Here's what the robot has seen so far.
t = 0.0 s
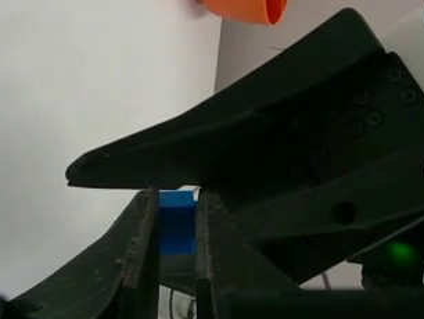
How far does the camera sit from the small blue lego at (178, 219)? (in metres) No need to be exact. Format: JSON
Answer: {"answer_m": 0.14}
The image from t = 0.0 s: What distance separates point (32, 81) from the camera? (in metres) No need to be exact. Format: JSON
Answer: {"answer_m": 0.40}
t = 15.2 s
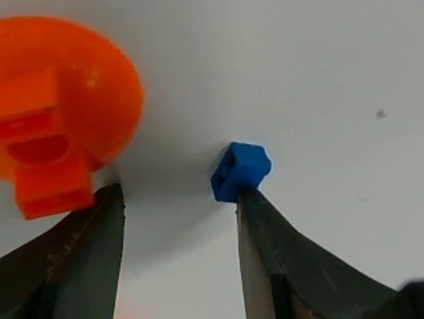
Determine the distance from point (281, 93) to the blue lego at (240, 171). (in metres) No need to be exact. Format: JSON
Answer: {"answer_m": 0.02}
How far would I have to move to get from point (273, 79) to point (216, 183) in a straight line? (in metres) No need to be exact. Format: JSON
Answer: {"answer_m": 0.04}
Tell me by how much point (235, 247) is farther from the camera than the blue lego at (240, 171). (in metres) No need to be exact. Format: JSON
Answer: {"answer_m": 0.04}
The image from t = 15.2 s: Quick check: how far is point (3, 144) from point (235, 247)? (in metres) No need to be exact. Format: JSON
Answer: {"answer_m": 0.09}
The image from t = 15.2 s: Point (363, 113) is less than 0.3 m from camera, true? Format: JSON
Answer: {"answer": true}
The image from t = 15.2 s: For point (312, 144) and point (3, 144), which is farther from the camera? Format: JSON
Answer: {"answer": "point (312, 144)"}
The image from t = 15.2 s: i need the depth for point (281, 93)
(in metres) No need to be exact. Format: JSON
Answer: {"answer_m": 0.14}
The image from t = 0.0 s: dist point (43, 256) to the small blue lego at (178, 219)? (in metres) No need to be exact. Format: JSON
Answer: {"answer_m": 0.36}
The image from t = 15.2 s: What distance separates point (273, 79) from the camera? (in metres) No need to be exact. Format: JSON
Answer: {"answer_m": 0.13}
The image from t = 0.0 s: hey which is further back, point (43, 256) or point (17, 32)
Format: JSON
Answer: {"answer": "point (43, 256)"}
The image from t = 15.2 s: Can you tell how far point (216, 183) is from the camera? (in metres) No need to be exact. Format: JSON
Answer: {"answer_m": 0.15}
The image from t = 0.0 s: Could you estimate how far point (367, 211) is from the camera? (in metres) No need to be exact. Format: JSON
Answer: {"answer_m": 0.18}
